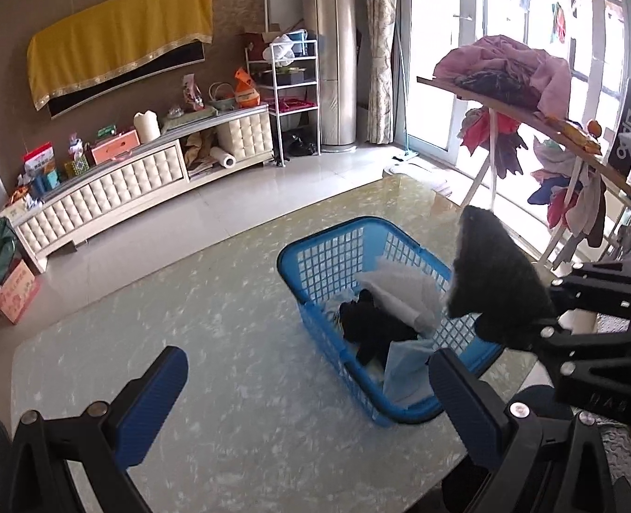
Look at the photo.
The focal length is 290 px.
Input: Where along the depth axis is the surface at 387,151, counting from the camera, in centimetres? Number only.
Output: 196.3
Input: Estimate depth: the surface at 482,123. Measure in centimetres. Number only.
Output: 71.6
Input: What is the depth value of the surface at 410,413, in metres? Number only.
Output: 0.200
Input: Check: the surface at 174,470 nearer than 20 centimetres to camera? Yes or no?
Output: No
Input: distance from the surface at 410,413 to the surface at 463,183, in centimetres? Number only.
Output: 176.7
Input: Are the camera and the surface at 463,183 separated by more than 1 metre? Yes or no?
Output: Yes
